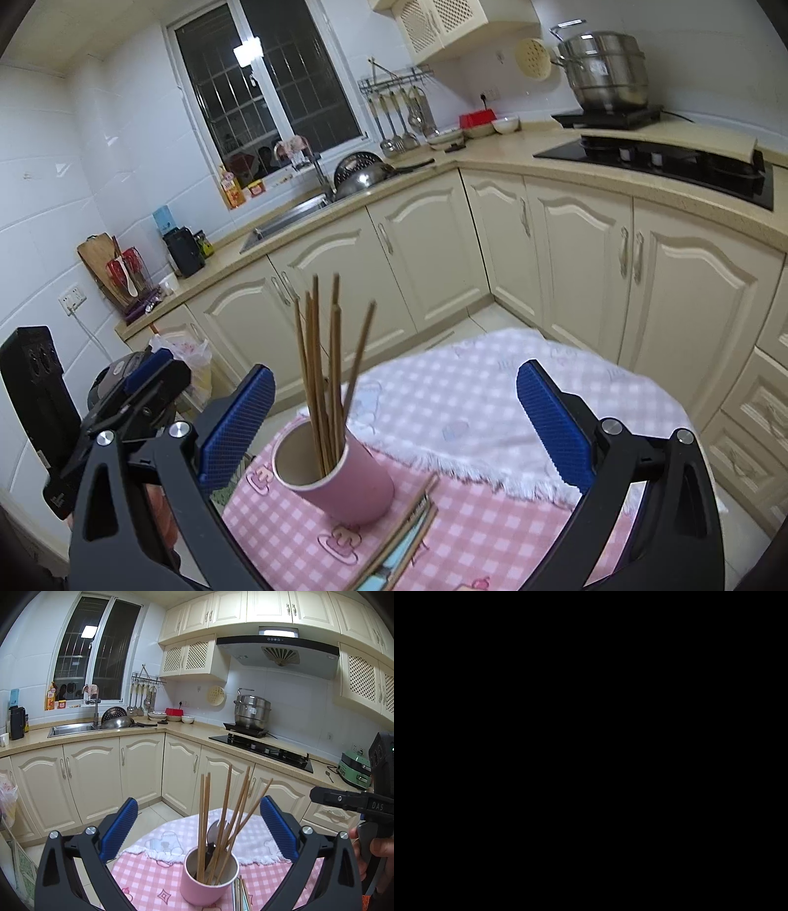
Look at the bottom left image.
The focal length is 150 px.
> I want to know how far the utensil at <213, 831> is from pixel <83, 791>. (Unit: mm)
1056 mm
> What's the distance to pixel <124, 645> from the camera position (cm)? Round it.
122 cm
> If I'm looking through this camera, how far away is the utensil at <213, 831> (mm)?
213 mm
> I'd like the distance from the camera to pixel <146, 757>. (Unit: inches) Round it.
48 in
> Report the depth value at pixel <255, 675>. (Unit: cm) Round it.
125 cm
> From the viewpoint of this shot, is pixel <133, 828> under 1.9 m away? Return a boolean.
true
